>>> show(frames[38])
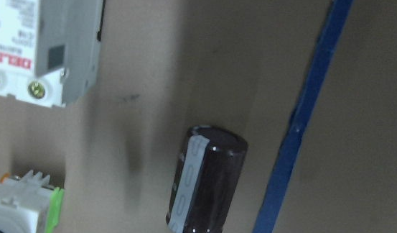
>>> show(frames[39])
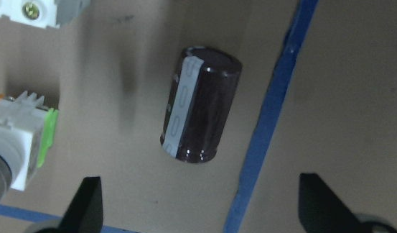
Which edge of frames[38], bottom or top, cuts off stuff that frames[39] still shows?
bottom
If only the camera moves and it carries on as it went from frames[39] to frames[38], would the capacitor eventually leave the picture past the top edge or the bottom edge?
the bottom edge
